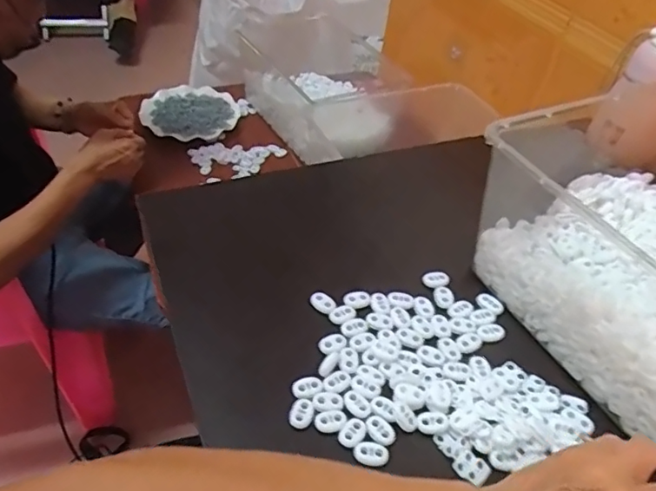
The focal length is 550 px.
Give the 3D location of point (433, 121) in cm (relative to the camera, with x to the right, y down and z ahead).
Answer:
(18.3, -21.9, 97.1)

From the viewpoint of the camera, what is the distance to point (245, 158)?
97.8 cm

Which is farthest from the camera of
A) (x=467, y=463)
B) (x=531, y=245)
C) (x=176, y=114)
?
(x=176, y=114)

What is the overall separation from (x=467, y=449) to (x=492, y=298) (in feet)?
0.483

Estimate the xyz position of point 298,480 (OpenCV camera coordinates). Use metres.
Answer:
(-0.015, 0.122, 0.282)

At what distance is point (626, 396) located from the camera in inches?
15.65

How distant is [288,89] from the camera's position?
1.161 m

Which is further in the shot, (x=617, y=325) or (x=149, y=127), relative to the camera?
(x=149, y=127)

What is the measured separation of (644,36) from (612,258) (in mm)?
279

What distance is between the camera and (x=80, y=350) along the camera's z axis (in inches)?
36.30

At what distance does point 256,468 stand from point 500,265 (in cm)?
29.2

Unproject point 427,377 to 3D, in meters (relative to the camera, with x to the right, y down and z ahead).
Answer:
(0.076, 0.101, 0.422)

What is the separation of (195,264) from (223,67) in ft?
3.071

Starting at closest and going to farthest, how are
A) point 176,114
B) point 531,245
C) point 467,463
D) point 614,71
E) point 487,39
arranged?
point 467,463 < point 531,245 < point 614,71 < point 487,39 < point 176,114

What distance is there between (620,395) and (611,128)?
347 mm

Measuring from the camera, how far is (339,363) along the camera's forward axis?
0.424m

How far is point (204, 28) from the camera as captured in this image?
1369mm

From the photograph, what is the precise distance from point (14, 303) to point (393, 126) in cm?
69.8

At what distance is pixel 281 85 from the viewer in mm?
1156

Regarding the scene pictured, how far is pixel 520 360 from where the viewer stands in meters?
0.448

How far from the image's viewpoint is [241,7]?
124.5 cm

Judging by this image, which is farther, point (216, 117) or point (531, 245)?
point (216, 117)

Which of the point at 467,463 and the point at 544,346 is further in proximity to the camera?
the point at 544,346
